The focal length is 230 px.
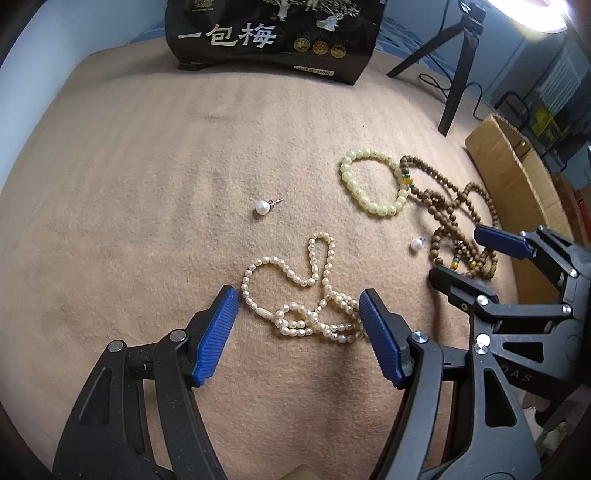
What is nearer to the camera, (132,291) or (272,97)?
(132,291)

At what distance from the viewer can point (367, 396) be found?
4.03 inches

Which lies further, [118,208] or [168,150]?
[168,150]

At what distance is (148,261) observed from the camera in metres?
0.113

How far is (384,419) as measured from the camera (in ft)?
0.316

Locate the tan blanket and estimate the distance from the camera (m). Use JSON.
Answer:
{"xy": [148, 185], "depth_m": 0.132}

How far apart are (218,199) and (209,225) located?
0.018m

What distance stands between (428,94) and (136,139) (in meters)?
0.401

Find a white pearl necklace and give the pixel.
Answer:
(292, 322)

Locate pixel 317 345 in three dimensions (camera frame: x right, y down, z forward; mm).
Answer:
(11, 61, 112)

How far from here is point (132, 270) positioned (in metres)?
0.109

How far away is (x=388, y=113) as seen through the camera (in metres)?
0.212

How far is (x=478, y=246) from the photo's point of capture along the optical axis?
0.525 feet

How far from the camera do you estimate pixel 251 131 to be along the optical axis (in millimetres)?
165

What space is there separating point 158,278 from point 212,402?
0.075 meters

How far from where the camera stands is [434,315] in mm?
128

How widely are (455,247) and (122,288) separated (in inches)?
9.41

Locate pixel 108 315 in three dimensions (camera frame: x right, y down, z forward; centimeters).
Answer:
(-11.2, 4.9, 9.5)
